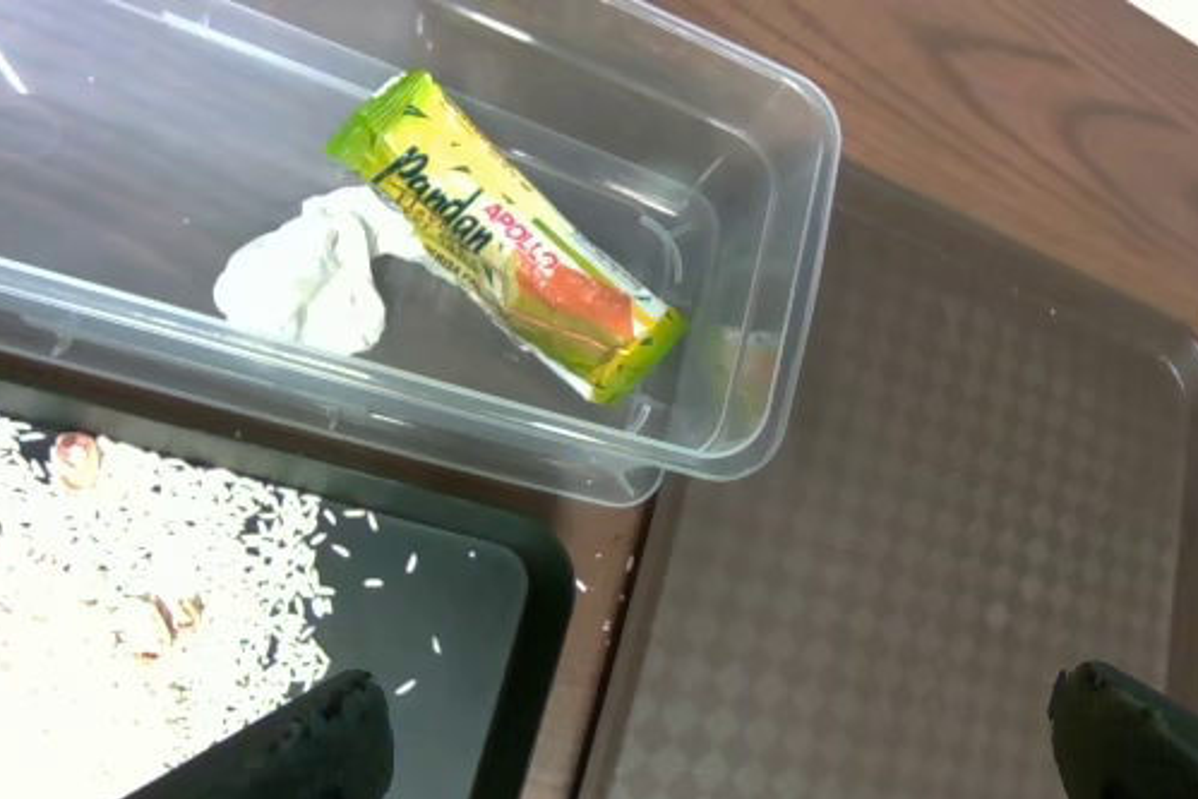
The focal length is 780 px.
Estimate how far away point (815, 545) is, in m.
0.338
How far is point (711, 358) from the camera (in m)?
0.288
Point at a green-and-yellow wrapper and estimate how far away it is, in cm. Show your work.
Pixel: (507, 241)
Edges: (364, 103), (646, 374)
Size in the image = √((646 − 364)² + (374 − 103)²) = 391 px
Actual size ≈ 13.5 cm
Depth = focal length × actual size ÷ size in the image = 780 × 13.5 ÷ 391 = 26.9 cm
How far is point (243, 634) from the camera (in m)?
0.257
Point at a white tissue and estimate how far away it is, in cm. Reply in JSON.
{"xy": [306, 269], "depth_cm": 24.8}
